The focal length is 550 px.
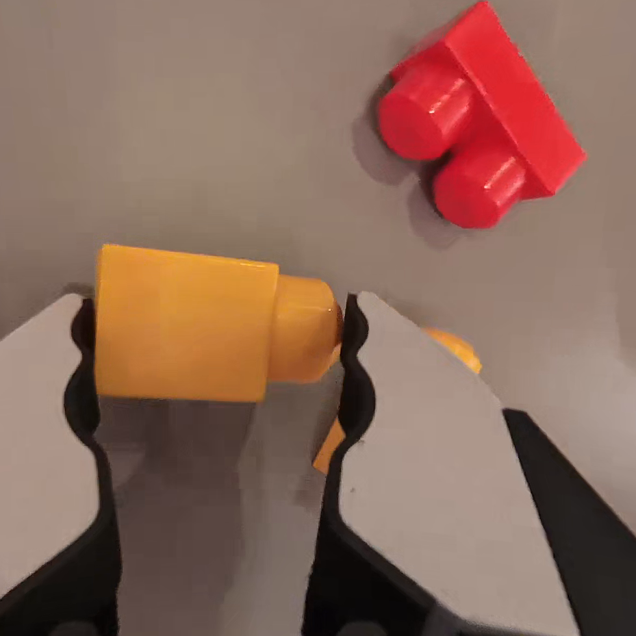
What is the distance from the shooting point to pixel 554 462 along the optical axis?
0.285 feet

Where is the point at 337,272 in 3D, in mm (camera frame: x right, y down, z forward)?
(4, -15, 194)

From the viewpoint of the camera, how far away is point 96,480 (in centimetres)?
7.2

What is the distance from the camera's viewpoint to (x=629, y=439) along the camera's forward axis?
0.271 metres

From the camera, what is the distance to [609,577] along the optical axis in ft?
0.233

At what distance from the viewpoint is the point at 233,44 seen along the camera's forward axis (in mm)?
175

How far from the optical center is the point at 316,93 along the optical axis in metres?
0.191

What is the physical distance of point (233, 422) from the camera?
17.5cm

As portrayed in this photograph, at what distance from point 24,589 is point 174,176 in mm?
132

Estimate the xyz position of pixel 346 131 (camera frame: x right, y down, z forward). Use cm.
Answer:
(0.7, -6.4, 19.7)

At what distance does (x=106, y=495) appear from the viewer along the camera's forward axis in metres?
0.071

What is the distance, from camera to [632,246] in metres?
0.271

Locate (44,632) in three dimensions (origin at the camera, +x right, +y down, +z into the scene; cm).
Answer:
(-3.3, 3.8, 6.0)
